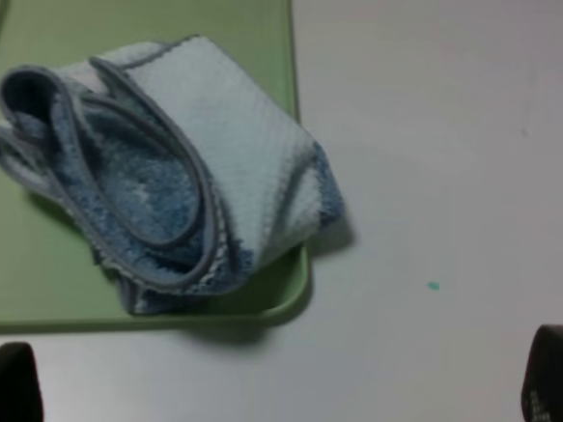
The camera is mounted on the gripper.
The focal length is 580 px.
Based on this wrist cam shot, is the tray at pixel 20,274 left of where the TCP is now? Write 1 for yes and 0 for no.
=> 1
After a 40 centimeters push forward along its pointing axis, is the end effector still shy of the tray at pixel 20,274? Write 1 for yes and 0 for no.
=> 0
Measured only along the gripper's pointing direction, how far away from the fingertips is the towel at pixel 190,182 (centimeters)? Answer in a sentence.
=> The along-axis distance from the fingertips to the towel at pixel 190,182 works out to 22.9 centimeters.
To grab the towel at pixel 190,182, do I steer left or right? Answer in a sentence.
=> The side of the gripper that the towel at pixel 190,182 is on is the left.
